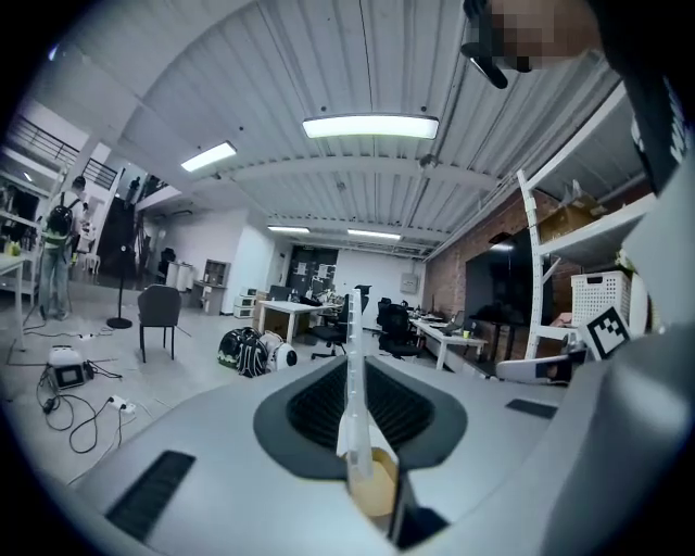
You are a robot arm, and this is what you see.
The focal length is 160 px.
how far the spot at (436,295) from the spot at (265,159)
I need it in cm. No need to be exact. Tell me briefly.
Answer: From the spot at (436,295) to the spot at (265,159) it is 445 cm.
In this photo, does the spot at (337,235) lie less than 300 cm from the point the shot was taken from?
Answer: No.
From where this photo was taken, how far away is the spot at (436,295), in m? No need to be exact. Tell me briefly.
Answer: The spot at (436,295) lies at roughly 3.74 m from the camera.
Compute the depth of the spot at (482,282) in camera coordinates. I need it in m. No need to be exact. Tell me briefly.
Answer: From the viewpoint of this photo, the spot at (482,282) is 1.42 m away.
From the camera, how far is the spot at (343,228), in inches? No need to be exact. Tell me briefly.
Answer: The spot at (343,228) sits 157 in from the camera.
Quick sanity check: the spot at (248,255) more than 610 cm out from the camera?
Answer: No.
